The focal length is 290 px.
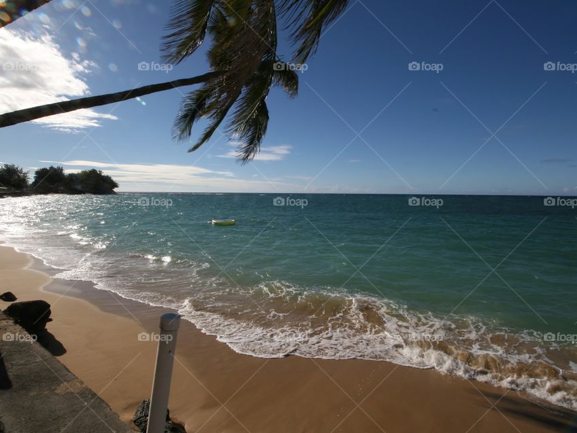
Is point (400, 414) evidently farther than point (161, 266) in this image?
No

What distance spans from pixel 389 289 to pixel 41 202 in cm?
6841

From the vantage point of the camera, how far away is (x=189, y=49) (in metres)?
4.03

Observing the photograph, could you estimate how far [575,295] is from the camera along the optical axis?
9.18 meters

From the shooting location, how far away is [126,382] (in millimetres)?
4287

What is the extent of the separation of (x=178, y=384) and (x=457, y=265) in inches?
470

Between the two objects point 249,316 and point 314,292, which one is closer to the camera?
point 249,316

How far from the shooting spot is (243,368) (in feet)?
16.1

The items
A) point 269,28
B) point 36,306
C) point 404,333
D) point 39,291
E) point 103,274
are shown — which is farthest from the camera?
point 103,274

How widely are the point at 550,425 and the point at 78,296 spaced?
1012cm

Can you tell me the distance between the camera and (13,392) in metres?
2.47

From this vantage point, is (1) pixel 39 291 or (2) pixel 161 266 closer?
(1) pixel 39 291

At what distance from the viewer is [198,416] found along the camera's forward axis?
3.81 metres

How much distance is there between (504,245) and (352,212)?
2690 centimetres

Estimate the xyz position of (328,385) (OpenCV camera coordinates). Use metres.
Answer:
(0.62, 2.67, 4.57)

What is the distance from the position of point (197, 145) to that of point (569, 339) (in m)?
8.98

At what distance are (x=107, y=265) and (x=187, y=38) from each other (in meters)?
10.5

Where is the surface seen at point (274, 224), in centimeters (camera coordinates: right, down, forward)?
(-132, 74, 2713)

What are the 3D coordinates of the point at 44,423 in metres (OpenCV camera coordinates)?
(-1.92, 1.63, 2.19)

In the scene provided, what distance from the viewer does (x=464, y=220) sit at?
33.4m

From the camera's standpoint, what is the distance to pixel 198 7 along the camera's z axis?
325cm

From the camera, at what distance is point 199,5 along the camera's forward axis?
10.6ft

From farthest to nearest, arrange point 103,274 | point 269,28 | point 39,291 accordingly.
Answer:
point 103,274
point 39,291
point 269,28
